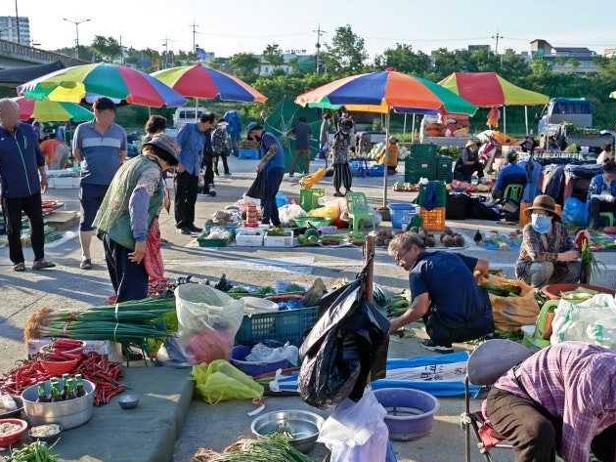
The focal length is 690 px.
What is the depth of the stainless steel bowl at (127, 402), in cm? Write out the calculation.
Opposite edges: (117, 401), (138, 401)
Real size ≈ 13.5 cm
Apparent size = 138 − 117 = 21 px
Depth = focal length × real size / apparent size = 690 × 13.5 / 21 = 443.6 cm
